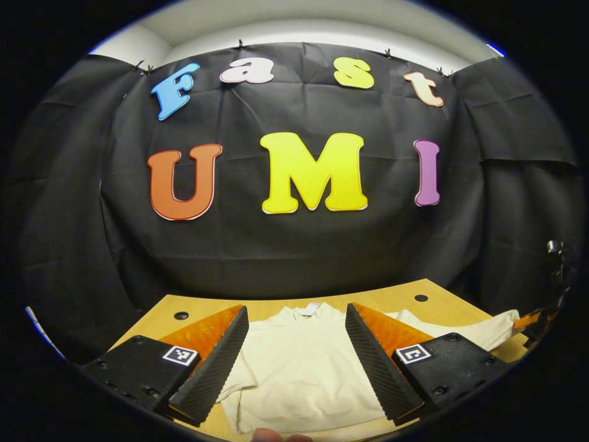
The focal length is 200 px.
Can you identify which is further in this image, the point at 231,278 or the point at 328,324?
the point at 231,278

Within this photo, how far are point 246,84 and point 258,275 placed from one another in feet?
2.776

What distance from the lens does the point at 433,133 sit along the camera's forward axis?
0.640 metres

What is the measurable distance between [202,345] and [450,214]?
0.998 metres

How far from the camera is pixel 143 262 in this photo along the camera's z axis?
2.013 feet

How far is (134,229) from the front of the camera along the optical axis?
1.936 feet

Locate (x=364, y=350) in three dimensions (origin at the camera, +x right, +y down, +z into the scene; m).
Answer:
(0.041, 0.087, 0.088)

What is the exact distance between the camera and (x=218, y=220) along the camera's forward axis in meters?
0.633

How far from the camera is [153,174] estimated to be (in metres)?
0.593

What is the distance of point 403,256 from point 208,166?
832 mm

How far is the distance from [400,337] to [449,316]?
56.9cm

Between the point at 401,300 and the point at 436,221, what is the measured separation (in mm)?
425

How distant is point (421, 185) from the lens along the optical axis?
663 mm

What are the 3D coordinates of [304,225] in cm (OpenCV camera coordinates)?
(3.5, 1.5, 65.2)

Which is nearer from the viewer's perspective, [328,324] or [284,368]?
[284,368]

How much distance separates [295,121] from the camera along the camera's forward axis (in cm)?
61.9

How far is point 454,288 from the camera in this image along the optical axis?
735 mm

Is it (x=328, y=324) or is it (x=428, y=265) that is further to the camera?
(x=428, y=265)

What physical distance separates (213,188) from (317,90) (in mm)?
582

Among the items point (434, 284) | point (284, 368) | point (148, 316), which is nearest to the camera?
point (284, 368)

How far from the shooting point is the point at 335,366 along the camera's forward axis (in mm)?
310

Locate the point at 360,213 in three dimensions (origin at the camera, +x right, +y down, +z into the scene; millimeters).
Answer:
(230, -31, 660)

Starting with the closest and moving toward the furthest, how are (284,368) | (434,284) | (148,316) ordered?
1. (284,368)
2. (148,316)
3. (434,284)
